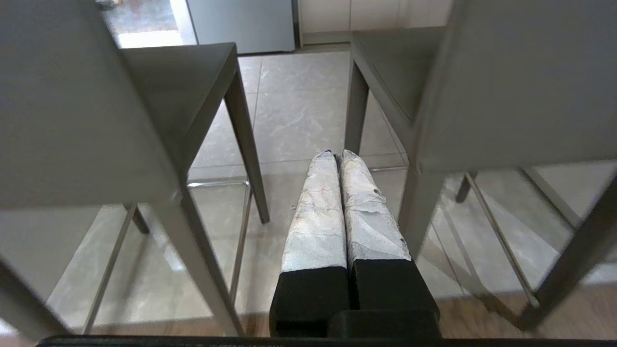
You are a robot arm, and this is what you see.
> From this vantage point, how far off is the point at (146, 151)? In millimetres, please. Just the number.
313
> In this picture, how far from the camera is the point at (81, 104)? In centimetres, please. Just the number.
27.1
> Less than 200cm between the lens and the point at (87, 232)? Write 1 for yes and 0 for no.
1
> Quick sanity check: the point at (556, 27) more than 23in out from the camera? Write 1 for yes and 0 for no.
0
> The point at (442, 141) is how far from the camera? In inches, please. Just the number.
13.9
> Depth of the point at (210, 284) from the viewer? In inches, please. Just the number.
19.2
